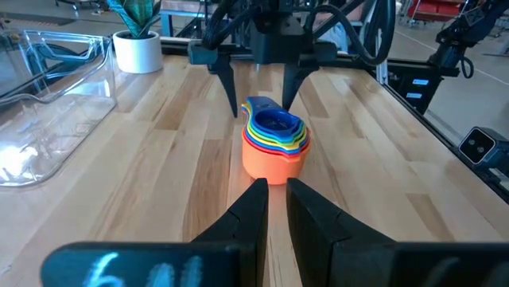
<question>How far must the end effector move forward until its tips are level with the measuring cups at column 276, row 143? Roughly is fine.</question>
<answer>17 cm in the pointing direction.</answer>
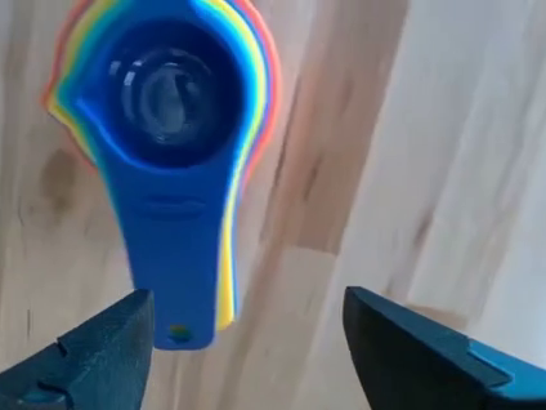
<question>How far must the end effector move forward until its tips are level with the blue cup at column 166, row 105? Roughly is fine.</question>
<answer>6 cm in the pointing direction.</answer>
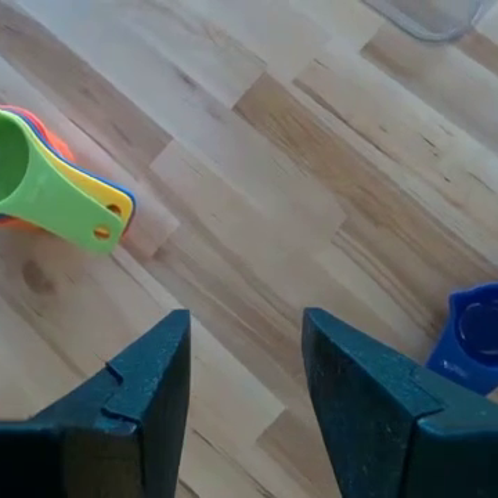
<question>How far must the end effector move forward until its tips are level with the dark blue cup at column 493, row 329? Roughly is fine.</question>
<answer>15 cm in the pointing direction.</answer>
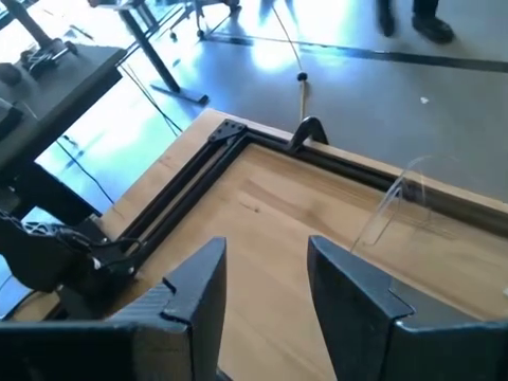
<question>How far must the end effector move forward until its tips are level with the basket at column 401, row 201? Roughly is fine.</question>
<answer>33 cm in the pointing direction.</answer>
